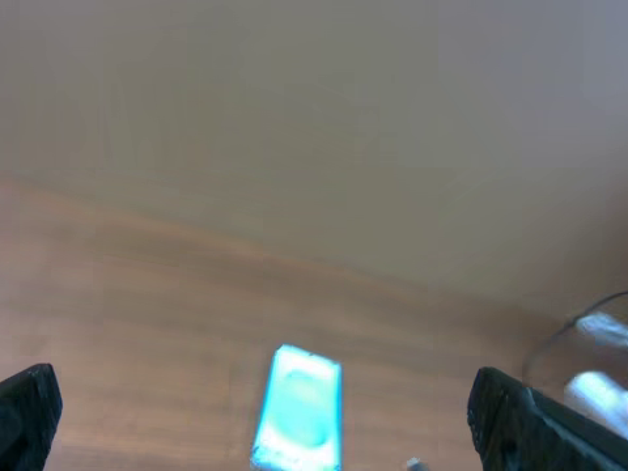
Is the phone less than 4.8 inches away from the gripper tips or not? No
